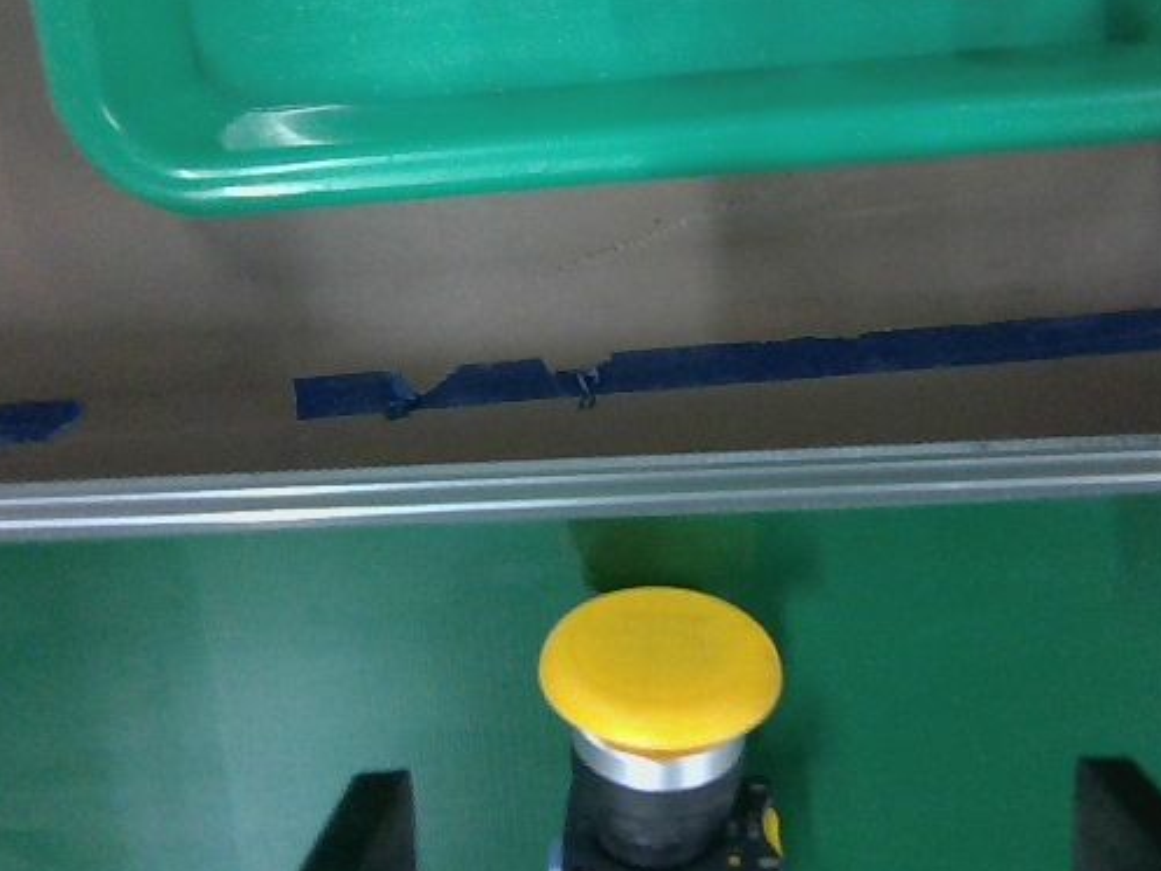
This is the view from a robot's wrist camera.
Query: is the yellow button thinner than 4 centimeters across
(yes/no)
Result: Yes
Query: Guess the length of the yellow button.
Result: About 4.3 centimeters, I think.
